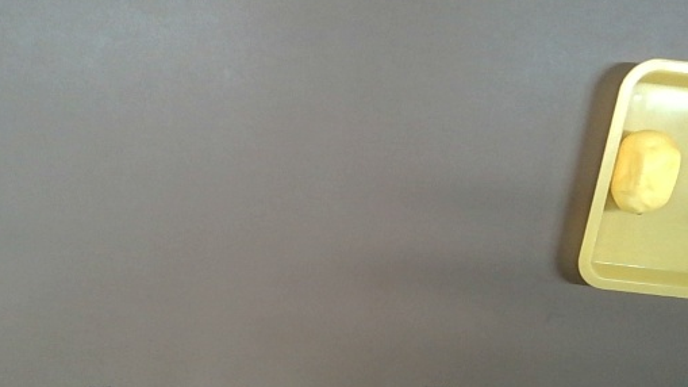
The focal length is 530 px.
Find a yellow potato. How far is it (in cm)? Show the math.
Location: (648, 157)
Edges: (635, 213), (655, 132)
Span in the image = √((655 - 635)² + (213 - 132)²) = 83 px
Physical span ≈ 9.1 cm
Distance from the camera = focal length · physical span / span in the image = 530 · 9.1 / 83 = 58.1 cm
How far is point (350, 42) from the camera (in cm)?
58.9
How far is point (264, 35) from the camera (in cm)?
59.2
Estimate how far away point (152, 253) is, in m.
0.65
